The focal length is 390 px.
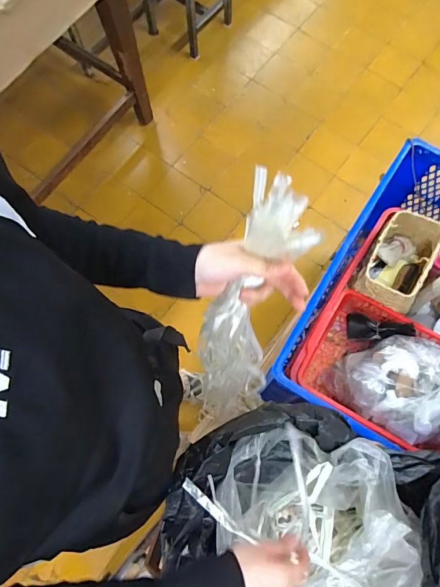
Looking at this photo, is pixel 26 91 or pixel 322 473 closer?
pixel 322 473

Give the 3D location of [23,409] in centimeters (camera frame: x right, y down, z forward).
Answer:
(-13.0, 7.7, 25.9)

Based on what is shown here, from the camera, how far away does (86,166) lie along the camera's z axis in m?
1.790

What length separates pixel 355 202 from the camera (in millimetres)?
1630

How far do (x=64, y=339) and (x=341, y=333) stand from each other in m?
0.921

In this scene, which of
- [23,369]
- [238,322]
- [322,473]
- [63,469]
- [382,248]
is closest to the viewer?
[23,369]

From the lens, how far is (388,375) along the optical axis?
0.899m

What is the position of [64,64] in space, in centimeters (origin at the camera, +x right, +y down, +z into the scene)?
(-70.2, -103.0, 183.3)

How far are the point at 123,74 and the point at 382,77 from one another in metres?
1.123

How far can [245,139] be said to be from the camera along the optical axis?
1.716 metres

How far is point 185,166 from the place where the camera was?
171.6cm

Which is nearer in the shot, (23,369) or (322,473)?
(23,369)

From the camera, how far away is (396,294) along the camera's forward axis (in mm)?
942

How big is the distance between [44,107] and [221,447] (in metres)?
1.967

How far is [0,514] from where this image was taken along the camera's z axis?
233 millimetres

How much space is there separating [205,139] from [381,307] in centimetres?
113.0

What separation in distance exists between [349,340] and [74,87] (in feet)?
5.593

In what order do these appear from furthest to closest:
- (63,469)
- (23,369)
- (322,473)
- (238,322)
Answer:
(322,473), (238,322), (63,469), (23,369)

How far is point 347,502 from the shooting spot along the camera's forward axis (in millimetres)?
625

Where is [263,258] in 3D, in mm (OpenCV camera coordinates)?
(46, -36, 405)

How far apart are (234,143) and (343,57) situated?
66.3 centimetres

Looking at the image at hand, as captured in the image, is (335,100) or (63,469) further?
(335,100)

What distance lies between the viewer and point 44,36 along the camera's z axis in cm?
109.5
